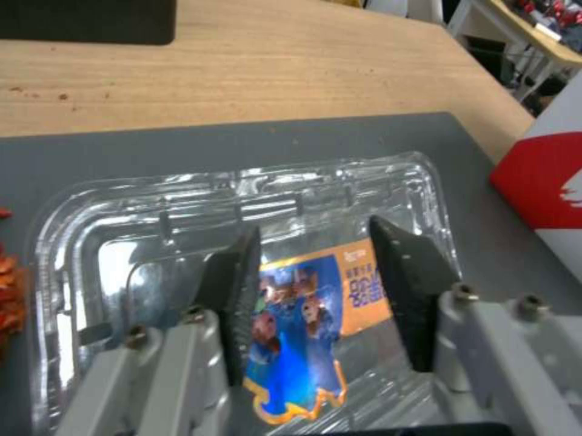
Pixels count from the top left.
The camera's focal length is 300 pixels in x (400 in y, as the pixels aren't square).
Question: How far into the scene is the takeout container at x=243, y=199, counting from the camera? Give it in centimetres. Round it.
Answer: Roughly 23 cm.

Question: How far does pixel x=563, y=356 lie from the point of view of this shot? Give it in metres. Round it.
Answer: Roughly 0.07 m.

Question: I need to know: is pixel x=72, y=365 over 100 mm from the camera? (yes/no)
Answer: Yes.

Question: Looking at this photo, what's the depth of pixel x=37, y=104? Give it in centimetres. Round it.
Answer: Roughly 22 cm.

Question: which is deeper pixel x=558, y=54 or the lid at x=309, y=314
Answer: Pixel x=558, y=54.

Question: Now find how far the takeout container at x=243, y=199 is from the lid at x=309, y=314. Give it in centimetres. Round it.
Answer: Roughly 9 cm.

